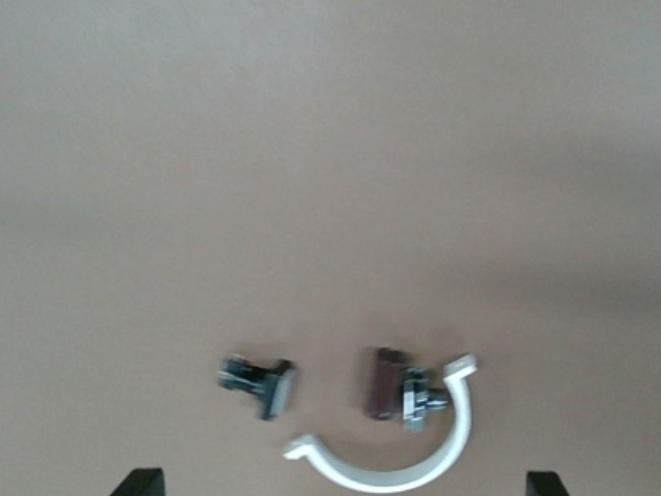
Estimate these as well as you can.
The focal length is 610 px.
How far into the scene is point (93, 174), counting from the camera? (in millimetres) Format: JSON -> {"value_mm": 552}
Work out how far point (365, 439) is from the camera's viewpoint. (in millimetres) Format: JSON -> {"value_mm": 589}
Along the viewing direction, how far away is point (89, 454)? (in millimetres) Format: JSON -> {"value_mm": 631}
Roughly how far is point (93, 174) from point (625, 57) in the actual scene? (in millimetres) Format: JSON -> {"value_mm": 454}
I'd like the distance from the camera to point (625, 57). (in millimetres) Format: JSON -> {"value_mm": 470}
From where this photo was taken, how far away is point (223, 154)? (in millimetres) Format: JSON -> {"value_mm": 533}
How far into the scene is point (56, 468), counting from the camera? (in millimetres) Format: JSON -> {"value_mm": 641}
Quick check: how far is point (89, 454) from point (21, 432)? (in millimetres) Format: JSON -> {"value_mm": 71}
